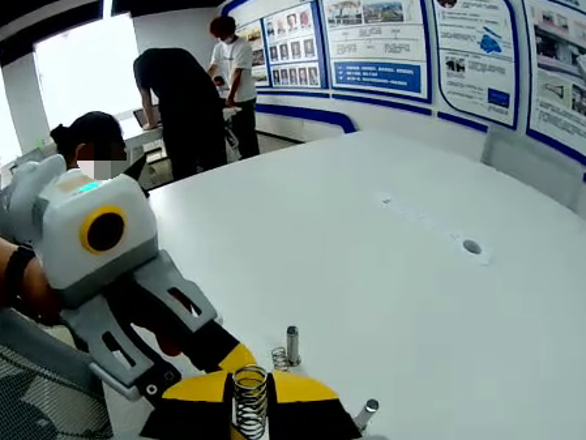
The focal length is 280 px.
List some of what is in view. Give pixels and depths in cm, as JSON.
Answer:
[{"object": "table", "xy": [414, 311], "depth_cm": 32.0}, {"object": "pin", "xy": [291, 345], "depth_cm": 24.7}]

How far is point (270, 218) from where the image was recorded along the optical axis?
0.532 m

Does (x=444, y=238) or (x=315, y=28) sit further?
(x=315, y=28)

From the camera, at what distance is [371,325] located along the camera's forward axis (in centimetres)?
30.7

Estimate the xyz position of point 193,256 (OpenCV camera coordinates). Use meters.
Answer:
(-0.167, 0.061, 0.441)

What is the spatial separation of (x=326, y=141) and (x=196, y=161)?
102.3 centimetres

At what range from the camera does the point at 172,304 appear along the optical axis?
145 millimetres

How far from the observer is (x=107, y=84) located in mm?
2964

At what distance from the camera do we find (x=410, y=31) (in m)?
1.693

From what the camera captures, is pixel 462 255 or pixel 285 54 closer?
pixel 462 255

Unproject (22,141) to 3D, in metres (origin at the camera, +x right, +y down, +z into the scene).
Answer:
(-3.600, -1.223, 2.282)

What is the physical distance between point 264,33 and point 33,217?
12.878 feet

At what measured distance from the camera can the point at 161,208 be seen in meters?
0.610

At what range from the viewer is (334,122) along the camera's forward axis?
289.5 centimetres

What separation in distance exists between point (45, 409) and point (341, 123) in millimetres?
3054

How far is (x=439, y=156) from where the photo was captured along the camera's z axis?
864 millimetres

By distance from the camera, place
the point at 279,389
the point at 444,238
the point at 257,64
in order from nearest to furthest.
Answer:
the point at 279,389
the point at 444,238
the point at 257,64

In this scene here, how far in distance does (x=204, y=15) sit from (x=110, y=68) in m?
1.810
